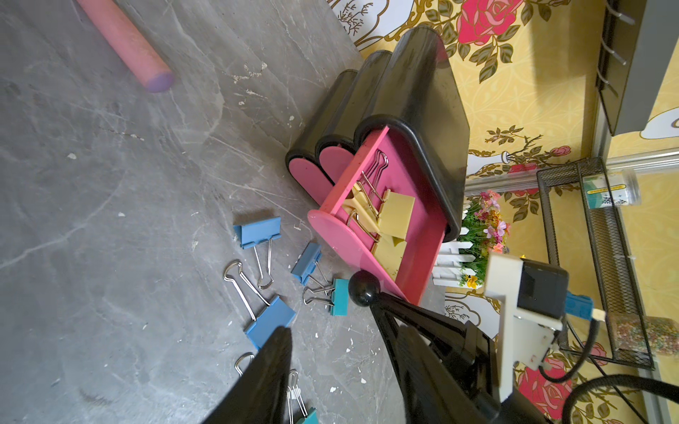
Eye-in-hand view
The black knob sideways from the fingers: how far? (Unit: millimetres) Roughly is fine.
right 22 mm

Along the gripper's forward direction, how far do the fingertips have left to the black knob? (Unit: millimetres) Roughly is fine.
about 102 mm

